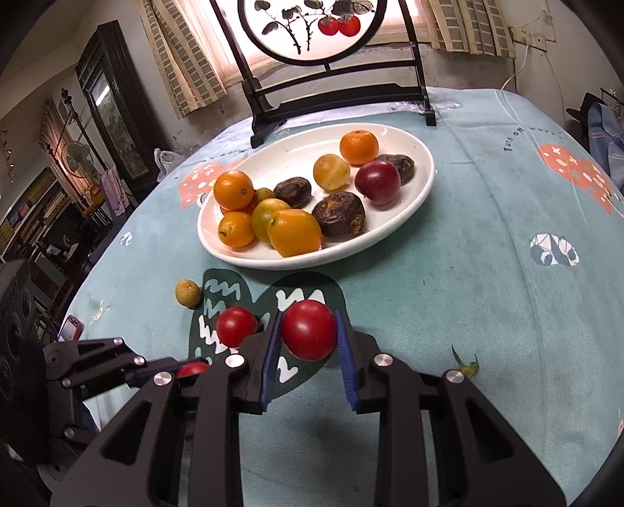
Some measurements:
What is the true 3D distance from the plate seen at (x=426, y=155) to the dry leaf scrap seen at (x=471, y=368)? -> 18.8 cm
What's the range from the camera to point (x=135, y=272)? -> 28.4 cm
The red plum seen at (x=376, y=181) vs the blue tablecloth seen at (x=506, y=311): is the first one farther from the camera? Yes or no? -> yes
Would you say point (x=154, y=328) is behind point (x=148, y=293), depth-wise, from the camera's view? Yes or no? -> no
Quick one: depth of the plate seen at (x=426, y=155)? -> 19.7 cm
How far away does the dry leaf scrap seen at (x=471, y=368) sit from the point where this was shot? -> 10.0 cm
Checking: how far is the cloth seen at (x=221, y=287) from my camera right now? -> 20.7 cm
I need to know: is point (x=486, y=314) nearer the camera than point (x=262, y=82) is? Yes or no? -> yes
